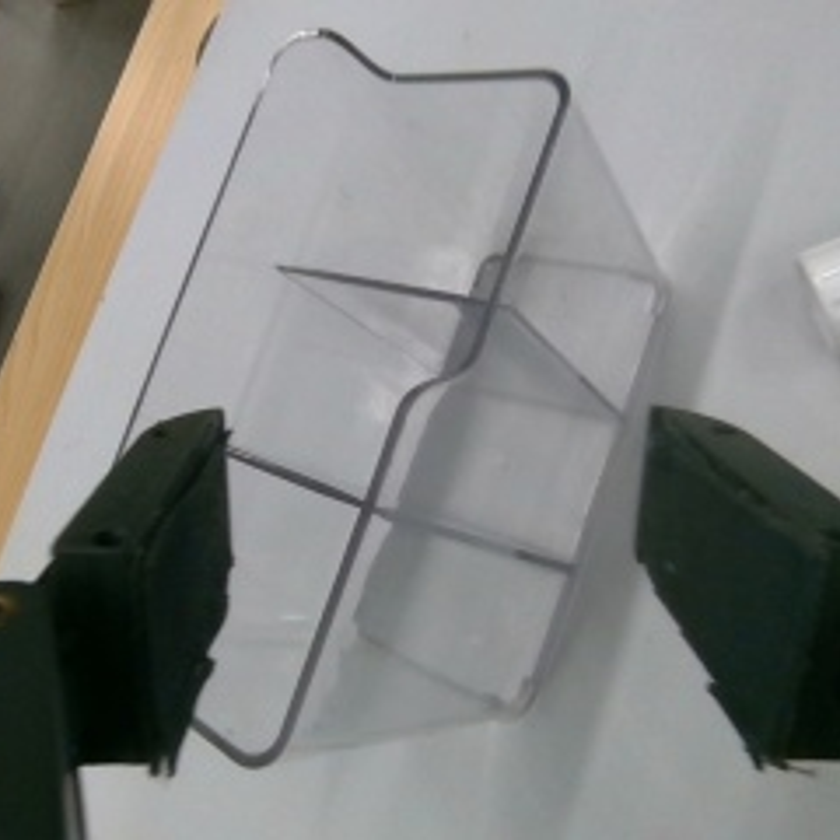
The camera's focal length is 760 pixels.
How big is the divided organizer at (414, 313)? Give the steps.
Physical size ≈ 12.7 cm
Edge pixels: (274, 757), (485, 75)
Apparent size = √((485 - 274)² + (757 - 75)²) = 714 px
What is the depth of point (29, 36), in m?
1.888
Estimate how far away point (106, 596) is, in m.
0.069
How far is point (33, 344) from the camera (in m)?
0.405
